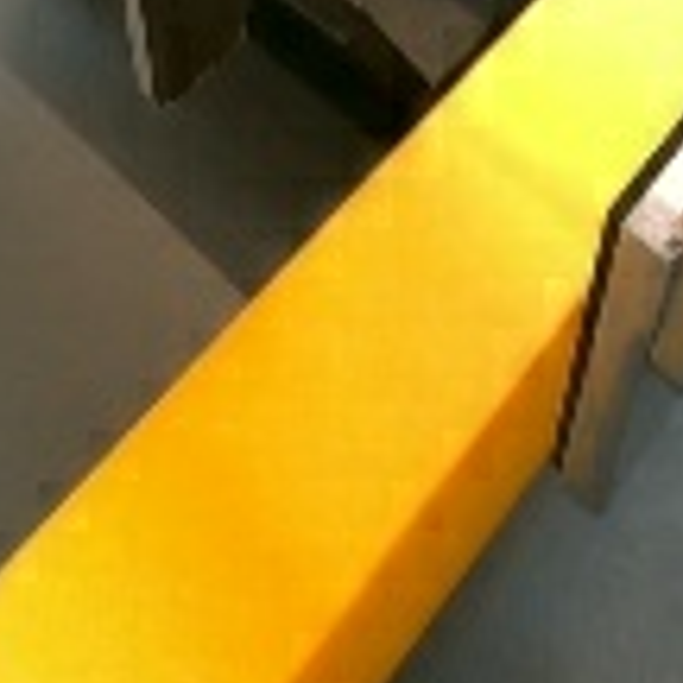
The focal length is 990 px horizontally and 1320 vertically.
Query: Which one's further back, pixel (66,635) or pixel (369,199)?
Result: pixel (369,199)
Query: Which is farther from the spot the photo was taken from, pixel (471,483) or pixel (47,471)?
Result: pixel (47,471)
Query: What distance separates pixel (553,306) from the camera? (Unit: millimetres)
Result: 153 mm
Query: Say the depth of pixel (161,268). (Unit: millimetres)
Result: 205 mm
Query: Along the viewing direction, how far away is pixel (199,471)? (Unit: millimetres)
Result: 138 mm
